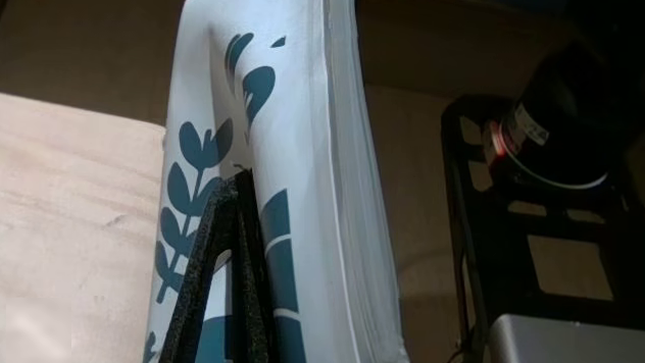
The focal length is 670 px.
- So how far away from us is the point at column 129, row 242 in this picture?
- Somewhere near 305 mm.
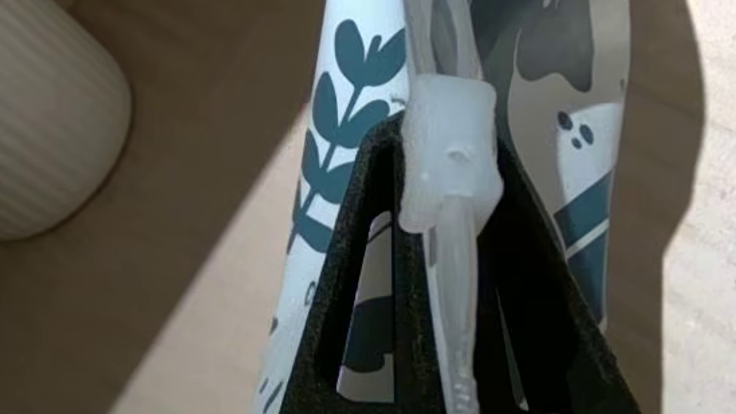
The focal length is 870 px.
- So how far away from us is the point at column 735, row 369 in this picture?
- Somewhere near 224 mm.
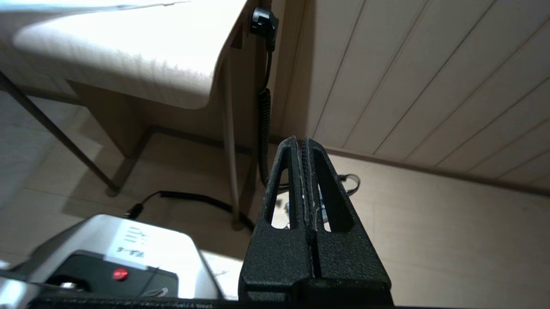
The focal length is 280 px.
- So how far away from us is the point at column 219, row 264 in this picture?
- Somewhere near 993 mm.
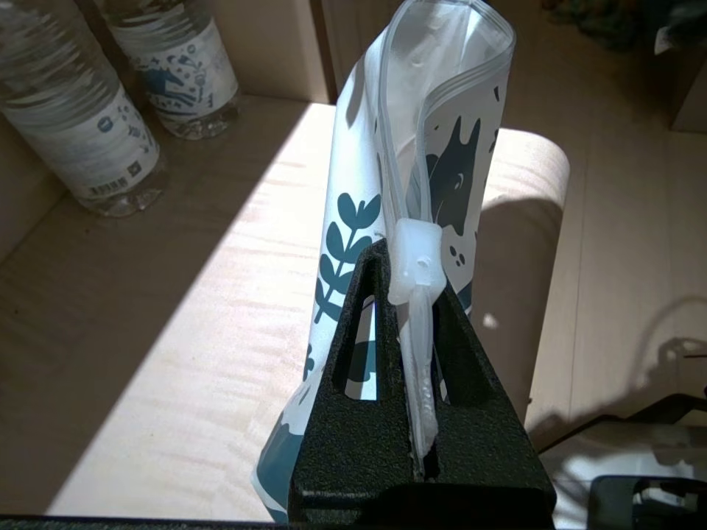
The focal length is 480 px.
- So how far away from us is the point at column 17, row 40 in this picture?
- Somewhere near 250 mm.
